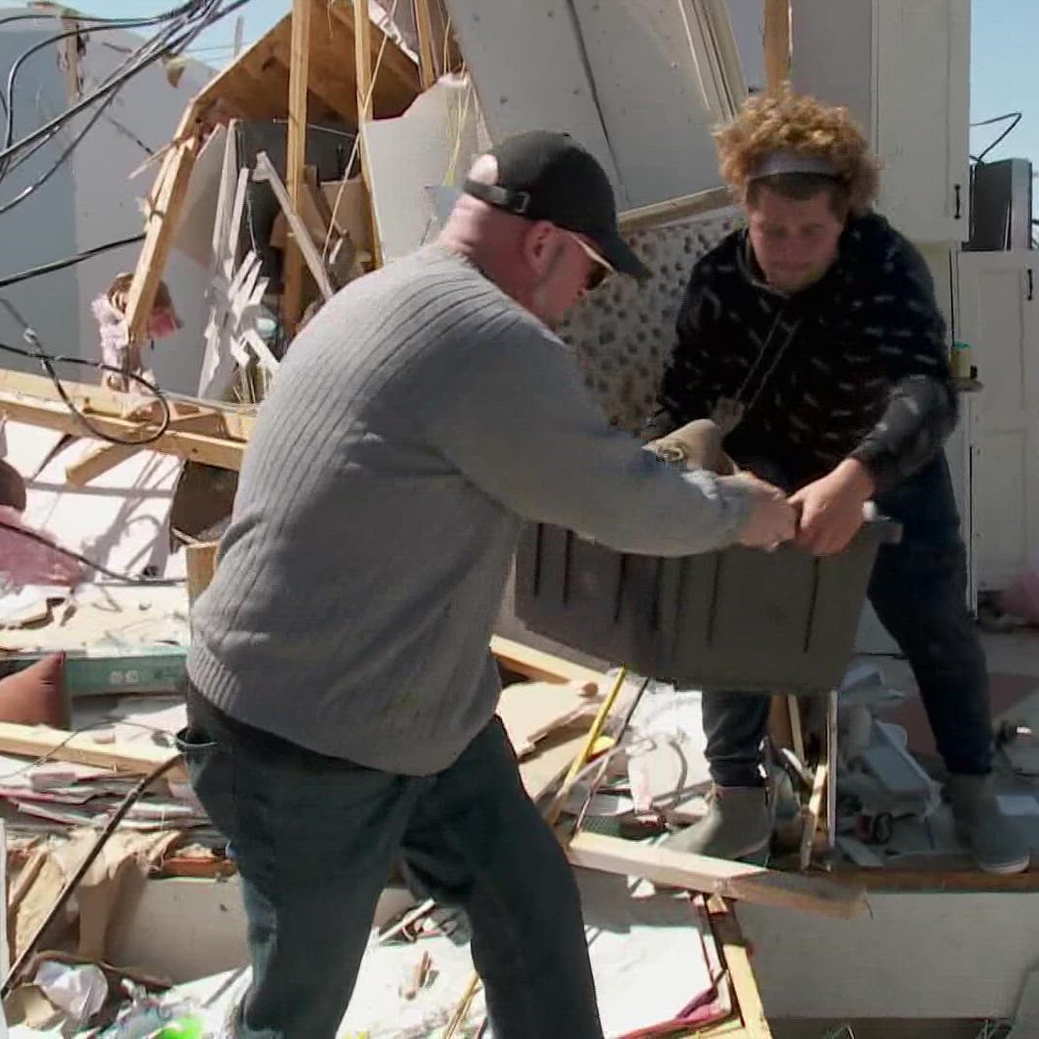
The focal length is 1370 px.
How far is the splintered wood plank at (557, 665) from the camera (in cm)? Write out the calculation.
Edges: (491, 649), (606, 688)
Physical span ~ 34.4 cm
Apparent span = sqrt((606 - 491)**2 + (688 - 649)**2) = 121 px
Depth = focal length * physical span / apparent span = 1370 * 34.4 / 121 = 389.5 cm
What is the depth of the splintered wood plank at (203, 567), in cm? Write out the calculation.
Edges: (192, 543), (194, 602)
Physical span ~ 17.2 cm
Apparent span = sqrt((194 - 192)**2 + (602 - 543)**2) = 59 px
Depth = focal length * physical span / apparent span = 1370 * 17.2 / 59 = 399.4 cm
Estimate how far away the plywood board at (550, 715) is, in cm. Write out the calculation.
Edges: (497, 707), (596, 706)
Physical span ~ 25.6 cm
Apparent span = sqrt((596 - 497)**2 + (707 - 706)**2) = 99 px
Depth = focal length * physical span / apparent span = 1370 * 25.6 / 99 = 354.3 cm
